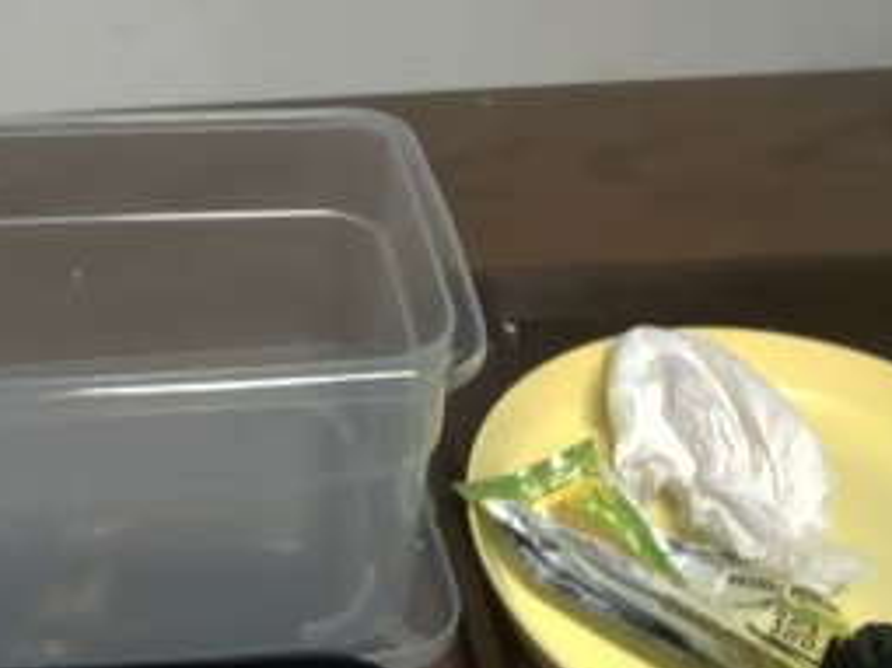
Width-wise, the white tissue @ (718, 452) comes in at 7.4 cm.
